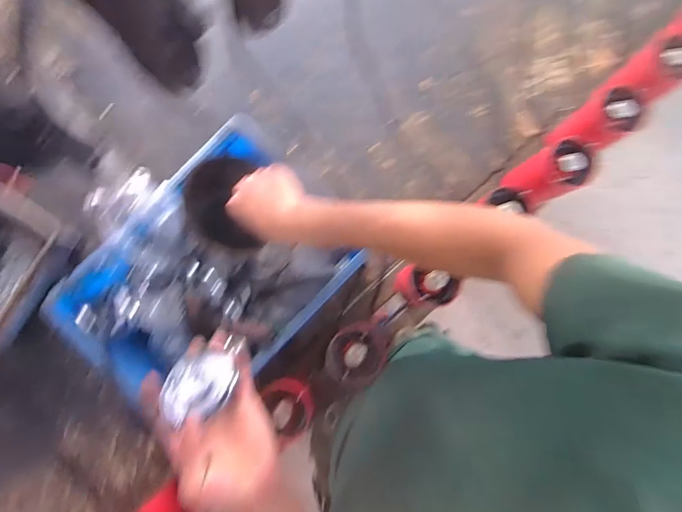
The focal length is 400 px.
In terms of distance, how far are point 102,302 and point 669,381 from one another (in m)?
0.677

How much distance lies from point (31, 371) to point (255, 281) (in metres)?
0.422

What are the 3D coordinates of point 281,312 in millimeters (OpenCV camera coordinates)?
(-100, 95, 664)

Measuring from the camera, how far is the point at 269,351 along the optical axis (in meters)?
0.560

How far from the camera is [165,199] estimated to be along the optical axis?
0.567m

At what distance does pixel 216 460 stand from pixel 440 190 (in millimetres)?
556

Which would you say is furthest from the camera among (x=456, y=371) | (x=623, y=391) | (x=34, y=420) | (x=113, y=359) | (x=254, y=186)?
(x=34, y=420)

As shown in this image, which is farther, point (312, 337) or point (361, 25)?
point (312, 337)

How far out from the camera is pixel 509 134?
0.731 meters

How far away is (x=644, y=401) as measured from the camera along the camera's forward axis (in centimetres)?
20.4

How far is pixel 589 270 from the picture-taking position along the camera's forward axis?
281 mm

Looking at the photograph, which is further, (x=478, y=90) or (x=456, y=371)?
(x=478, y=90)

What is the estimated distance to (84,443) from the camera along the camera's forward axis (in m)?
0.701

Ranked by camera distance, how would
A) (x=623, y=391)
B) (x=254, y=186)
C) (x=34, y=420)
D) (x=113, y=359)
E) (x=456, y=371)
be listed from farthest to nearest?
1. (x=34, y=420)
2. (x=113, y=359)
3. (x=254, y=186)
4. (x=456, y=371)
5. (x=623, y=391)

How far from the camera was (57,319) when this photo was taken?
578mm

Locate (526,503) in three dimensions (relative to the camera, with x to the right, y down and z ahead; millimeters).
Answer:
(112, 150, 240)

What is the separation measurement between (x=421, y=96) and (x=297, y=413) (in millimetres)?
610

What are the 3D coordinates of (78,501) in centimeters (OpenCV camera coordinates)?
(-45.7, 42.6, 69.2)

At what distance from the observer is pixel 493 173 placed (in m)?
0.749

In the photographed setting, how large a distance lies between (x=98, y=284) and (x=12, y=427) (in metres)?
0.340

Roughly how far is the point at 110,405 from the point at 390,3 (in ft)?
2.604

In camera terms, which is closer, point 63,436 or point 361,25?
point 361,25

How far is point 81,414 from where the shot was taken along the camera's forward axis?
0.707 meters
